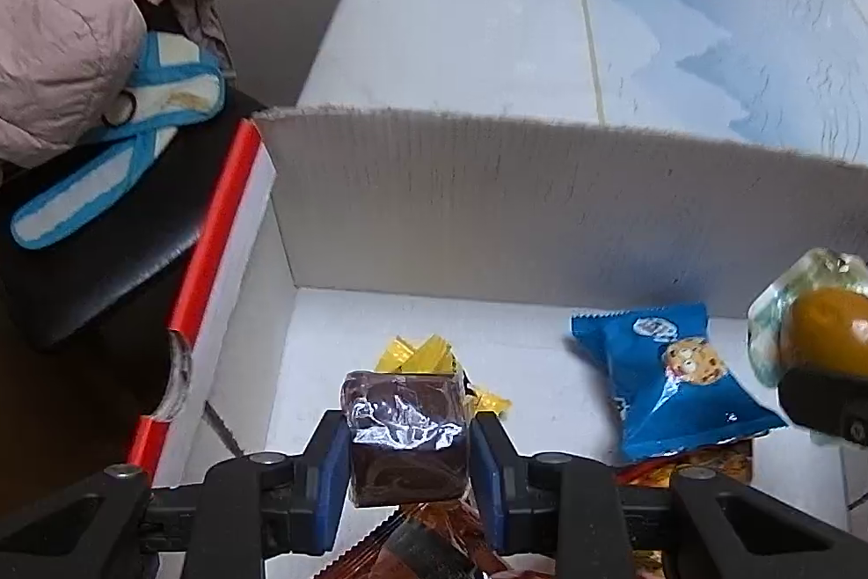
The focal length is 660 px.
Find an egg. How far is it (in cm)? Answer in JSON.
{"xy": [847, 332], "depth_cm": 15.6}
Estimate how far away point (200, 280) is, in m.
0.196
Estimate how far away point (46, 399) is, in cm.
101.7
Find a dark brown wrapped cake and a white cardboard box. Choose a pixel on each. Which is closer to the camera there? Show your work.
Dark brown wrapped cake: at (405, 442), depth ≈ 14.2 cm
White cardboard box: at (556, 203), depth ≈ 25.9 cm
Compare the depths: 14.2 < 25.9
Closer: dark brown wrapped cake
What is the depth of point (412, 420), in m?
0.146
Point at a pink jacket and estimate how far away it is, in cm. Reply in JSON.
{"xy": [21, 34], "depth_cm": 64.3}
